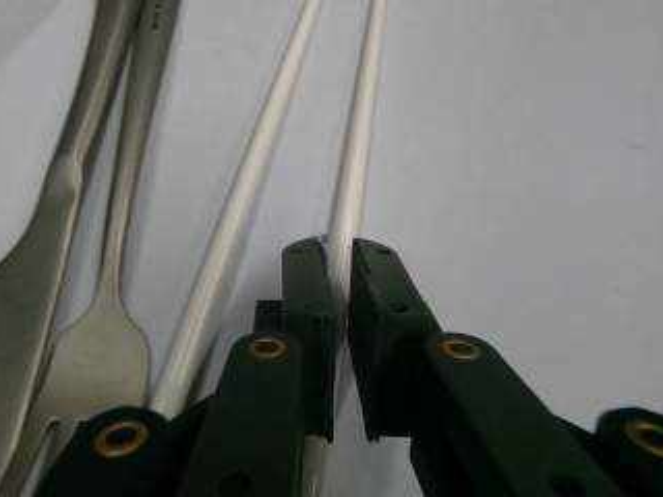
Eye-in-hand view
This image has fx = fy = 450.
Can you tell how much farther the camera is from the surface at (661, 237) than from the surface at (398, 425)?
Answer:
Something like 6.1 cm.
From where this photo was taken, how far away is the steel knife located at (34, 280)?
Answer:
The steel knife located at (34, 280) sits about 10.3 cm away.
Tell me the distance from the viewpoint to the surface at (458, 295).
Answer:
Somewhere near 12.0 cm.
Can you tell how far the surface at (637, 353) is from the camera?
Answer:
The surface at (637, 353) sits about 12.0 cm away.
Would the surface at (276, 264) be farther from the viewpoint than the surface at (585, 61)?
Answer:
Nope.
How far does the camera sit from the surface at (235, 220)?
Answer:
Somewhere near 12.1 cm.
